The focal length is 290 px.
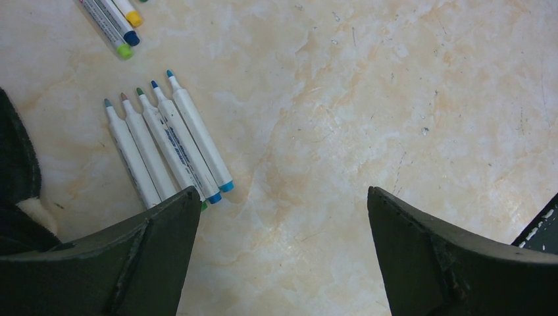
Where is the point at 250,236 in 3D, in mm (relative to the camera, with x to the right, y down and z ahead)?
(-29, 68, 249)

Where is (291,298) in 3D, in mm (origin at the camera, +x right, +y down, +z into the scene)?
(7, 127, 255)

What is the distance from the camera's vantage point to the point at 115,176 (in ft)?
0.745

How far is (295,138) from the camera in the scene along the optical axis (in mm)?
262

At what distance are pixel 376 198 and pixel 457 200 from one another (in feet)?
0.713

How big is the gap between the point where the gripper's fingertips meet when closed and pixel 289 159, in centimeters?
11.2

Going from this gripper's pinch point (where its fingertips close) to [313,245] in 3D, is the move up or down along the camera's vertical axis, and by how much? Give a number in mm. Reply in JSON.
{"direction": "down", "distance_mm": 61}

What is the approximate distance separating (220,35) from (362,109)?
0.487 feet

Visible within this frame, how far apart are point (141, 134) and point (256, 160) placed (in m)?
0.095

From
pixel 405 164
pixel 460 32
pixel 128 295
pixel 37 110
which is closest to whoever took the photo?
pixel 128 295

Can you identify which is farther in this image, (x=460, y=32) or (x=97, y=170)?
(x=460, y=32)

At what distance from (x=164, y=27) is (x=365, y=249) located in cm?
27.0

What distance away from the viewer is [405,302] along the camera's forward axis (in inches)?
4.01

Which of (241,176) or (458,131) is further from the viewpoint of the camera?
(458,131)

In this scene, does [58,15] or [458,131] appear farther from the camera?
[458,131]

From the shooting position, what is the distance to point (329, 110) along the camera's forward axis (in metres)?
0.270

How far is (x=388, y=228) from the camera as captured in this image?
0.119 meters

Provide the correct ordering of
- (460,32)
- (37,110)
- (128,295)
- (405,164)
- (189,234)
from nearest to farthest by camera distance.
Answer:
(128,295) < (189,234) < (37,110) < (405,164) < (460,32)

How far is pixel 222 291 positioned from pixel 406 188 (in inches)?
7.88

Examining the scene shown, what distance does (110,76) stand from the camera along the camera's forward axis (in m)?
0.229

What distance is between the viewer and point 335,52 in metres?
0.274

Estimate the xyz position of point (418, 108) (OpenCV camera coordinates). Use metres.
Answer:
(0.140, -0.051, 0.292)

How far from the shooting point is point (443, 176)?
29.6cm

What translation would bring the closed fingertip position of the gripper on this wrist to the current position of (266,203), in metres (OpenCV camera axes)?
(-0.015, 0.021, 0.104)

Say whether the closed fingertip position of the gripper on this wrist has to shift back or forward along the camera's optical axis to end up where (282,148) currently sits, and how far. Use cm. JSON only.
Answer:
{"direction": "forward", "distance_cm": 11.0}

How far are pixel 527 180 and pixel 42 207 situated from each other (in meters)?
0.470

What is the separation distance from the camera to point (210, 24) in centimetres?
24.8
